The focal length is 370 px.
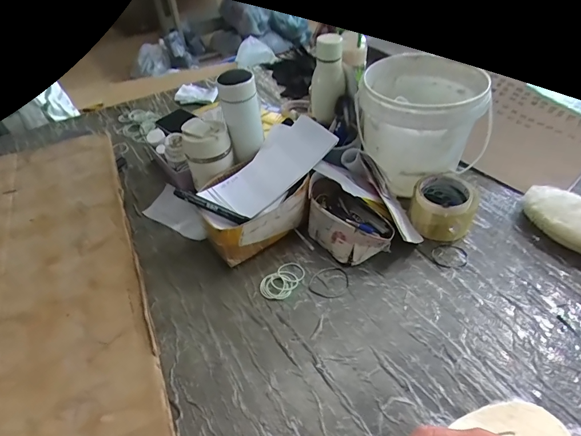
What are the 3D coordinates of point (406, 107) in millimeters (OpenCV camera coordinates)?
(174, -166, 555)

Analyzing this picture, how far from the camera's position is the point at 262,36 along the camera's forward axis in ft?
7.98

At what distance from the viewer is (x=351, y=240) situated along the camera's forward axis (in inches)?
22.93

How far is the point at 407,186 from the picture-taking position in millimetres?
665

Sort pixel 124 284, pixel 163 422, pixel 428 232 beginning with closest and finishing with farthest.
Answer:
pixel 163 422 → pixel 124 284 → pixel 428 232

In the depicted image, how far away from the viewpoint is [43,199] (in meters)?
0.70

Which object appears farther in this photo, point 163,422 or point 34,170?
point 34,170

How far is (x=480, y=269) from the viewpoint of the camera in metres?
0.58

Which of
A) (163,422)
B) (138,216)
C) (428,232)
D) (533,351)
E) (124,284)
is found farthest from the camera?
(138,216)

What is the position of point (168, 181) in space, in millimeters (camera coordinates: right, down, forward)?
(-256, -76, 773)

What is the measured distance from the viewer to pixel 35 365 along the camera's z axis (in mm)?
478

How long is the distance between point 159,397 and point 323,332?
8.87 inches

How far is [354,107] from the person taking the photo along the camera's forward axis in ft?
2.16

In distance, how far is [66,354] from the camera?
1.598 feet

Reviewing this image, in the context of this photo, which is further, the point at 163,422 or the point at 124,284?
the point at 124,284

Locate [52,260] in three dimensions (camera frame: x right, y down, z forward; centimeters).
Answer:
(-38.6, 6.8, 59.8)

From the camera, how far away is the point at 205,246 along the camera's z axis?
64.4 cm

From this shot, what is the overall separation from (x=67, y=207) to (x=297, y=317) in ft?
1.55

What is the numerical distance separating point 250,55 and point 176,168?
86.3 cm

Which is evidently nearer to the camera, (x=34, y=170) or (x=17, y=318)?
(x=17, y=318)

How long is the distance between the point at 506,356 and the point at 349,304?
211 mm

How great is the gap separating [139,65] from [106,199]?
2.21 m

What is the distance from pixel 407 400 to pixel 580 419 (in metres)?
0.19
